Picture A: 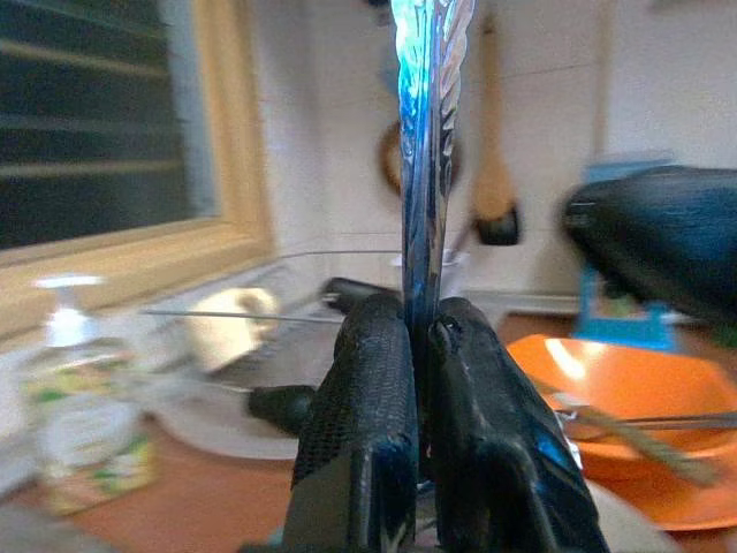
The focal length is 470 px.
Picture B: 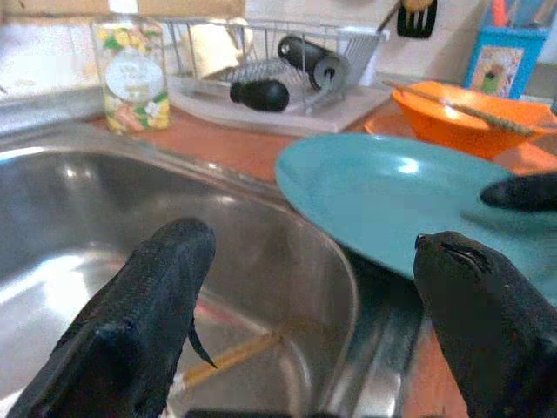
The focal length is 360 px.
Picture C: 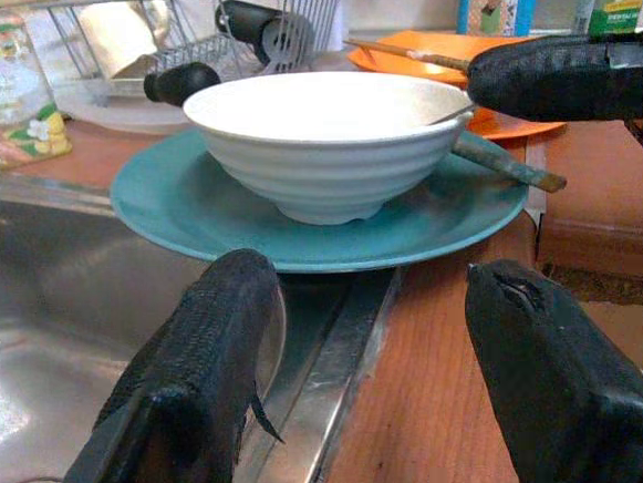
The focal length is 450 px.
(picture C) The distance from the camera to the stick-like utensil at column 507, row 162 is 9.2 inches.
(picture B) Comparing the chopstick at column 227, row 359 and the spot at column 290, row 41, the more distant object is the spot at column 290, row 41.
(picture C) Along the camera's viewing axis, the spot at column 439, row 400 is 6.6 inches out.
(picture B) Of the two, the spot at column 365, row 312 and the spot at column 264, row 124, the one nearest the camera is the spot at column 365, row 312.
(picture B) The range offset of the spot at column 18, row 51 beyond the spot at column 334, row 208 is 5.3 inches.
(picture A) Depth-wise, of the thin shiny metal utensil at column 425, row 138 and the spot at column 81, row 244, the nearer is the thin shiny metal utensil at column 425, row 138.
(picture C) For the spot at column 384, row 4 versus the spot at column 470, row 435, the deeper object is the spot at column 384, row 4.
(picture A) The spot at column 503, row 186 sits 27.0 inches from the camera.
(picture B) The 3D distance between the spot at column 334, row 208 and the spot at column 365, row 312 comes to 3.5 inches.
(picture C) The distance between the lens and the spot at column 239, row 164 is 8.2 inches.
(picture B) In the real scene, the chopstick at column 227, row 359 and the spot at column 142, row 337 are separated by 11.4 inches, point to point.
